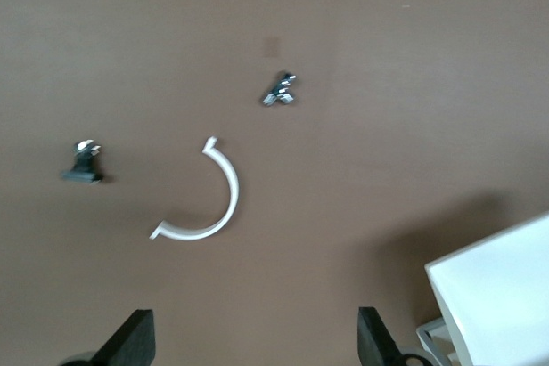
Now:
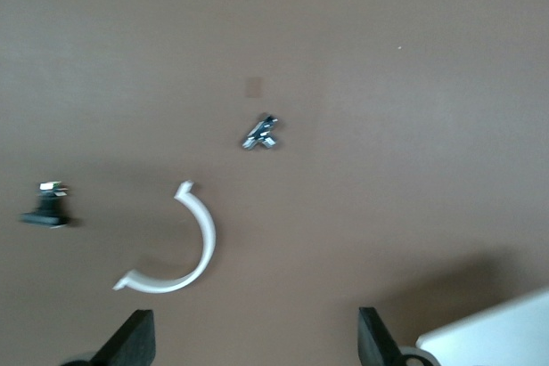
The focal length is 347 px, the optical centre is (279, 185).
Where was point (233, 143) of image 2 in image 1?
[254, 100]
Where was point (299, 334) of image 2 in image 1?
[317, 273]
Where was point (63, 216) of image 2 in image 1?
[99, 173]
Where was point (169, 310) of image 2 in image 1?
[199, 257]
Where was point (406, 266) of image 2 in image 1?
[411, 209]
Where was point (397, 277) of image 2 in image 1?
[403, 219]
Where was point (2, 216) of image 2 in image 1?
[42, 175]
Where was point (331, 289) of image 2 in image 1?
[345, 232]
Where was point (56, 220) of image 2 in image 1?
[92, 177]
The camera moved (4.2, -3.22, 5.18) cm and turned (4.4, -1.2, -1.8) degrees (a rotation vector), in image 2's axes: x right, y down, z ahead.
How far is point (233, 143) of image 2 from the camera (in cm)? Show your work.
In image 1: (254, 100)
Lens distortion: small
Corrected for the turn = (254, 100) rotated by (-4.4, 1.2, 1.8) degrees = (264, 127)
Parallax in x = 264 − 233 = 31 px
Pixels from centre = 264 − 279 = -15 px
Depth = (focal length × move right − pixels from centre × move ahead) ÷ parallax = (347 × 4.2 − (-15) × 5.18) ÷ 31 = (1457.4 − (-77.7)) ÷ 31 = 1535.1 ÷ 31 = 49.5 cm
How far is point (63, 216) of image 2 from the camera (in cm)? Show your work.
In image 1: (99, 173)
Lens distortion: small
Corrected for the turn = (99, 173) rotated by (-4.4, 1.2, 1.8) degrees = (108, 194)
Parallax in x = 108 − 63 = 45 px
Pixels from centre = 108 − 279 = -171 px
Depth = (focal length × move right − pixels from centre × move ahead) ÷ parallax = (347 × 4.2 − (-171) × 5.18) ÷ 45 = (1457.4 − (-885.78)) ÷ 45 = 2343.18 ÷ 45 = 52.1 cm
